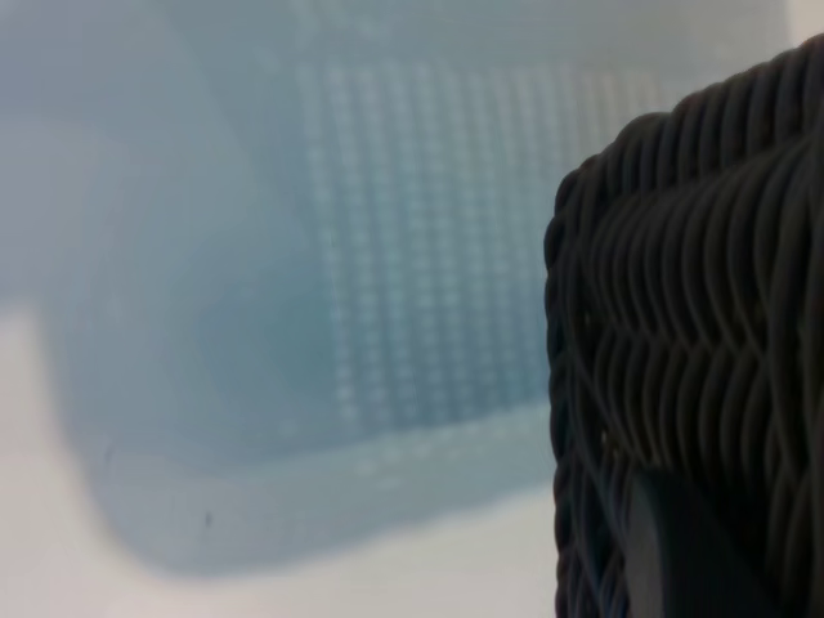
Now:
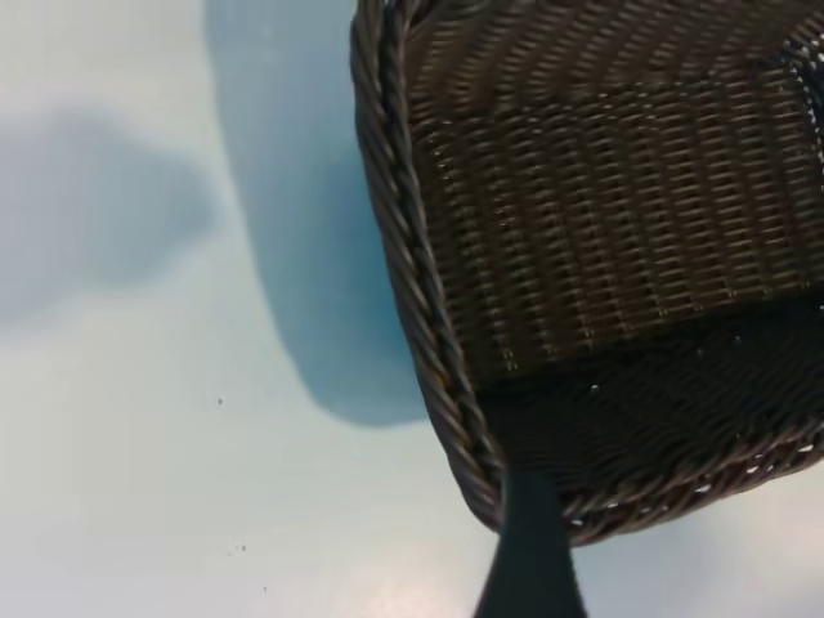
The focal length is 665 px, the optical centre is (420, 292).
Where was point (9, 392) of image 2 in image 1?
out of view
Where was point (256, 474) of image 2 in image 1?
[241, 583]
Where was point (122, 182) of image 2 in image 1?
[183, 153]
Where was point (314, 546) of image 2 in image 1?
out of view
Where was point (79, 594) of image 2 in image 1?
out of view
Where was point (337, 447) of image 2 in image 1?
[347, 564]
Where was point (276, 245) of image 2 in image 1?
[343, 288]
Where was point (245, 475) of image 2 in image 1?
[226, 583]
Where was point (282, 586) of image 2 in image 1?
out of view
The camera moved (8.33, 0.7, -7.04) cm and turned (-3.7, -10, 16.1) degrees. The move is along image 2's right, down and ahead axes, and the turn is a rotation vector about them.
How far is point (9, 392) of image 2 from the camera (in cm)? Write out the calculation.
Match in image 1: out of view, so can't triangulate
Depth by eye ≈ 28.1 cm
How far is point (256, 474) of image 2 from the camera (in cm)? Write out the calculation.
Match in image 1: (241, 583)
Lens distortion: small
Corrected for the turn = (241, 583) rotated by (3.7, 10, -16.1) degrees = (440, 549)
Shift in x = 440 - 256 = 184 px
Pixels from centre = 440 - 420 = 20 px
Depth = (focal length · move right - pixels from centre · move ahead) / shift = (665 · 8.33 - 20 · (-7.04)) / 184 = (5539.45 - (-140.8)) / 184 = 5680.25 / 184 = 30.9 cm
